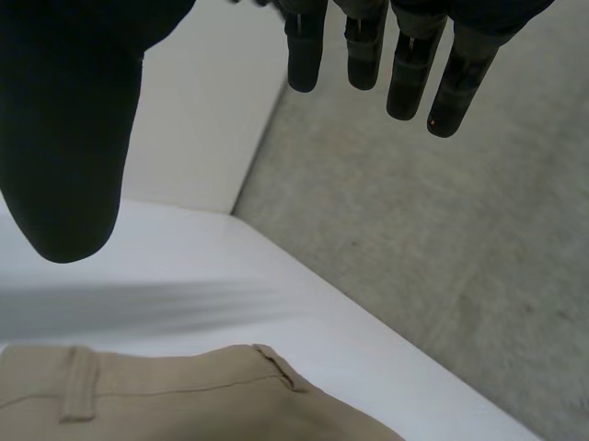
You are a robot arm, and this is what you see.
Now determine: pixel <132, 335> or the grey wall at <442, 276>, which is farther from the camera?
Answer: the grey wall at <442, 276>
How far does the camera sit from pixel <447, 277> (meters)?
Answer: 0.612 m
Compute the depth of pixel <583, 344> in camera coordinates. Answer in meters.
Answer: 0.491 m
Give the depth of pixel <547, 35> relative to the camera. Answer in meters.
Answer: 0.559 m
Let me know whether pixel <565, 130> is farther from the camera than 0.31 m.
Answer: yes
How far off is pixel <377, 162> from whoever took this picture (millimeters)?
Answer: 720 mm
